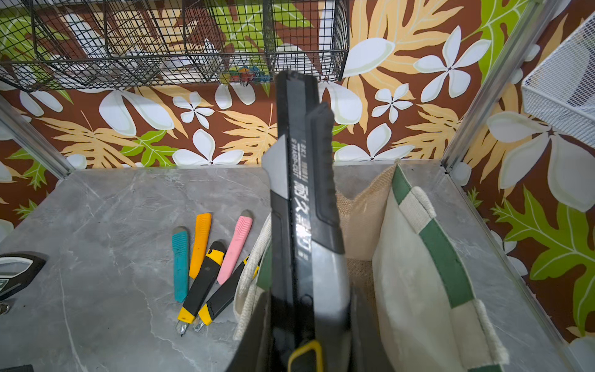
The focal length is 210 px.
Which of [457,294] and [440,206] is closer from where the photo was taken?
[457,294]

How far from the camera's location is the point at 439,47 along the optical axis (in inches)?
17.24

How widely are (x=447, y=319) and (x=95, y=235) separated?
0.68 metres

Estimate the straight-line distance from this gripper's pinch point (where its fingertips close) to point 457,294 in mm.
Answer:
165

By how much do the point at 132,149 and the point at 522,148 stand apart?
98.5 cm

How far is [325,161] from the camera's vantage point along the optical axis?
0.285ft

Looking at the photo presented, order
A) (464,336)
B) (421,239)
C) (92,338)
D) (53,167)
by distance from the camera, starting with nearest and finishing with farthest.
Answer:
(464,336) < (421,239) < (92,338) < (53,167)

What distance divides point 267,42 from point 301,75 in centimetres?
35.3

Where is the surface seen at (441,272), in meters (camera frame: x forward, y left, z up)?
(0.200, -0.139, -0.077)

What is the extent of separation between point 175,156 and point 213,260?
383 mm

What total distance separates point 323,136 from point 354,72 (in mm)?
460

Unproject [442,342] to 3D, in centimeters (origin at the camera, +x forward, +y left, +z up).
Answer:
(18.2, -12.8, -12.8)

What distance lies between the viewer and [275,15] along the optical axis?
397mm

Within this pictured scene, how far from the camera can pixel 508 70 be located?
1.443 feet

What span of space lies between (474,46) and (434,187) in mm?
297

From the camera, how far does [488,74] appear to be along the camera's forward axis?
0.47m

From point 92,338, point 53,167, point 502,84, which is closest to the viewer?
point 92,338

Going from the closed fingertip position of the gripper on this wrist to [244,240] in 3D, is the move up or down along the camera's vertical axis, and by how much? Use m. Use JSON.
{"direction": "down", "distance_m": 0.061}

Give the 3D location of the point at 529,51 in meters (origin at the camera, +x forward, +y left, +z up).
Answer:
(0.412, -0.462, 0.248)

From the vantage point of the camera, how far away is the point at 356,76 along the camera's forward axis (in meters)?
0.48

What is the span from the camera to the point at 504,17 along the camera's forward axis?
1.314 ft

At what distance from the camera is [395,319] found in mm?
256

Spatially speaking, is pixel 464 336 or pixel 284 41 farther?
pixel 284 41

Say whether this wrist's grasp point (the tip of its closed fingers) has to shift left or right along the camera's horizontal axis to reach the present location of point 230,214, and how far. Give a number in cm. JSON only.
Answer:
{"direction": "left", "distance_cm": 16.2}

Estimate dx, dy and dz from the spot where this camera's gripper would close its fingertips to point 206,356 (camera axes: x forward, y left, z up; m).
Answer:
(0.239, 0.145, -0.206)

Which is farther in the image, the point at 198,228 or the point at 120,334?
the point at 198,228

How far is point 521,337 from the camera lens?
0.34 meters
